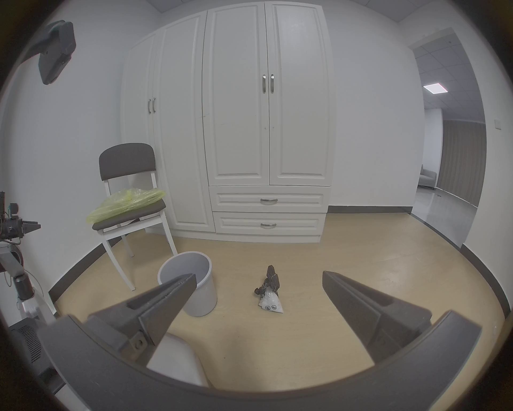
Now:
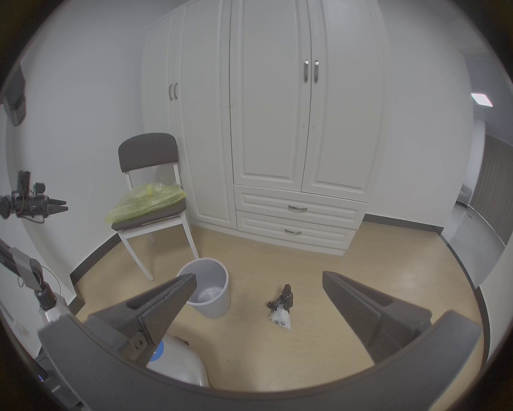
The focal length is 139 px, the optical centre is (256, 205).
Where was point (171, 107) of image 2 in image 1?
[149, 120]
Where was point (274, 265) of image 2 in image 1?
[256, 259]
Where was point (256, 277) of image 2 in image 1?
[240, 272]
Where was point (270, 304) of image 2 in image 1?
[257, 290]
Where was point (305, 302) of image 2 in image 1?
[292, 286]
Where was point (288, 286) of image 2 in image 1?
[271, 267]
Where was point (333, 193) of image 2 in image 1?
[298, 182]
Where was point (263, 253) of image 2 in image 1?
[243, 251]
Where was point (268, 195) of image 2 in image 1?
[241, 192]
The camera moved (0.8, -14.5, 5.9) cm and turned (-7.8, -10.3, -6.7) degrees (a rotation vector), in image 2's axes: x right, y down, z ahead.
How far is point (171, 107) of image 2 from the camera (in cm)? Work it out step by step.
In image 1: (149, 120)
Lens distortion: too large to triangulate
Depth by eye ≈ 69.1 cm
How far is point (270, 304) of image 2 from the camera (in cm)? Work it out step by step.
In image 1: (257, 290)
Lens distortion: too large to triangulate
Depth by eye ≈ 55.7 cm
